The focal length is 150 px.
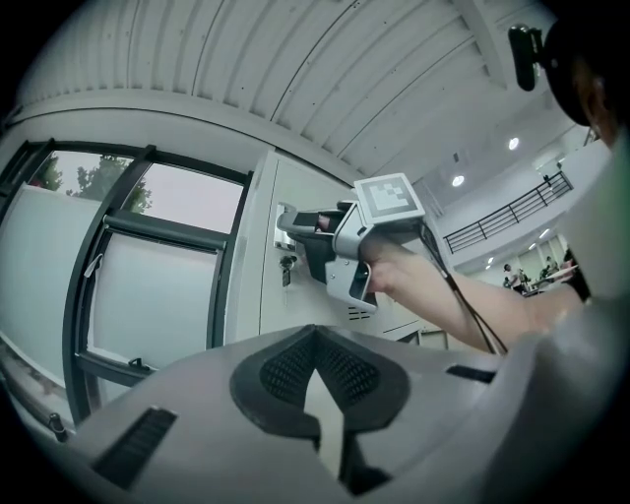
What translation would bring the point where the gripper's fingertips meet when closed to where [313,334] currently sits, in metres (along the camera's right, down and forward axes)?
(-0.008, 0.006, -0.011)

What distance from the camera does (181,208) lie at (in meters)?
0.816

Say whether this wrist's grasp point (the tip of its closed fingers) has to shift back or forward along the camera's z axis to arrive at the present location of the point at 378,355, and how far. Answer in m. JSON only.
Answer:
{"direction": "back", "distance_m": 0.048}

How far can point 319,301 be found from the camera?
0.257 meters

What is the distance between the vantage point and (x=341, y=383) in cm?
7.4

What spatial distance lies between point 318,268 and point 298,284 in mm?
52

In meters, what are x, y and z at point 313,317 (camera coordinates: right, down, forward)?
(0.000, 0.111, 0.239)

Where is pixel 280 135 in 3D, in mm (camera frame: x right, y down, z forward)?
(-271, -948, 1019)

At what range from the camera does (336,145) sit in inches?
50.32

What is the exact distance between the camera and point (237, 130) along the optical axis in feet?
2.968

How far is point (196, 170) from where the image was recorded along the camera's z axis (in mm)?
968

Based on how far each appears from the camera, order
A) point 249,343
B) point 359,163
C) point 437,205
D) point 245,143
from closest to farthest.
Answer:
point 249,343 < point 245,143 < point 359,163 < point 437,205

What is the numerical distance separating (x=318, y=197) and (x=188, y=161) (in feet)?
4.442

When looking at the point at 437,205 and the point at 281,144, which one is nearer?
the point at 281,144

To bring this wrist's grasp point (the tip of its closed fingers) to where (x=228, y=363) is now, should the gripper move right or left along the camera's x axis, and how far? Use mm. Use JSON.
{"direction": "left", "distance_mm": 47}

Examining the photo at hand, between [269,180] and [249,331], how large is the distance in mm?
292

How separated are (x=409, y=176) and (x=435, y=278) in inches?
63.81

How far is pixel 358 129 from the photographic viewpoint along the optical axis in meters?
1.112

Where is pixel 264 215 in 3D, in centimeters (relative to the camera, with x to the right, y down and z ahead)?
(-9.1, -6.8, 26.4)

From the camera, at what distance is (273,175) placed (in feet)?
1.037

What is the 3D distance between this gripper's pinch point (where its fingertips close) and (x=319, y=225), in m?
0.117

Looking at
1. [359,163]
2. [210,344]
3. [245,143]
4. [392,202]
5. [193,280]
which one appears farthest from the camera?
[359,163]

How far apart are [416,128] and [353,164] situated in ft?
2.460

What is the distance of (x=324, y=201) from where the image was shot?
0.379 m

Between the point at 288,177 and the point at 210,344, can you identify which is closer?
the point at 288,177

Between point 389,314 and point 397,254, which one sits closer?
point 397,254

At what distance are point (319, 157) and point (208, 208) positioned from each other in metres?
1.017
